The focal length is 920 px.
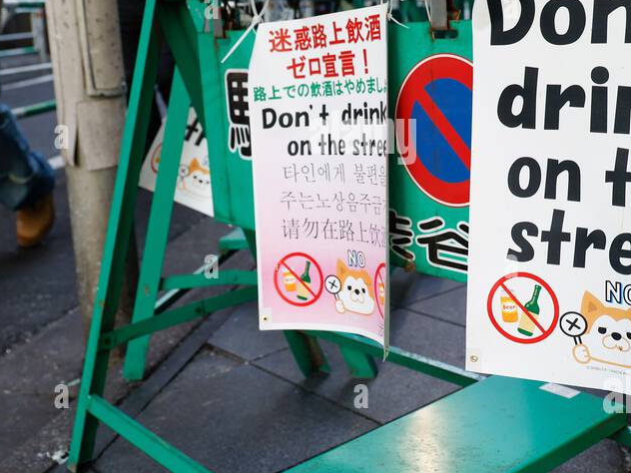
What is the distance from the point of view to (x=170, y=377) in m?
3.48

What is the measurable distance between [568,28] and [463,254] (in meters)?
0.55

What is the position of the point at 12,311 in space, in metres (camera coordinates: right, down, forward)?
(-1.35, 0.33, 4.24)

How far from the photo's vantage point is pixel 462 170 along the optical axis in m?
1.95

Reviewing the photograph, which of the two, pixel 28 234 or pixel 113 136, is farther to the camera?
pixel 28 234

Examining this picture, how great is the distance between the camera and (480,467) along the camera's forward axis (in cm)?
193

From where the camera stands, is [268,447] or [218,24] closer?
[218,24]

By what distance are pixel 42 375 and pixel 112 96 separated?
3.56ft

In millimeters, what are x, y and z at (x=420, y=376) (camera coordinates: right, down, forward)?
(381, 503, 3343)

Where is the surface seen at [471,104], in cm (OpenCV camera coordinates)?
(32, -27, 189)

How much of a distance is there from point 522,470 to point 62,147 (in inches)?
83.7

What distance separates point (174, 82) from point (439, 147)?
106cm

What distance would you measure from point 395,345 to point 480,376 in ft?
3.89

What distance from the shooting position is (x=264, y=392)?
3323 millimetres

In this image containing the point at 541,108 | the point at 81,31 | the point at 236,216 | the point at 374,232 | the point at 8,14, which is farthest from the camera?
the point at 8,14

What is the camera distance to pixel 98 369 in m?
2.76

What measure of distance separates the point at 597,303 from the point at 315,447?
4.51 feet

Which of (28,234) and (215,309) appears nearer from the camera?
(215,309)

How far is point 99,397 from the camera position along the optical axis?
8.89 feet

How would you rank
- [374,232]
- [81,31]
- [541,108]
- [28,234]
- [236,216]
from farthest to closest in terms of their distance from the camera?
[28,234] → [81,31] → [236,216] → [374,232] → [541,108]

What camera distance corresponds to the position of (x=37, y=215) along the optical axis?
5124 millimetres

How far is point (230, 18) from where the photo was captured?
2456 mm

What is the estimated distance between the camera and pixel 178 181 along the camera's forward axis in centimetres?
284
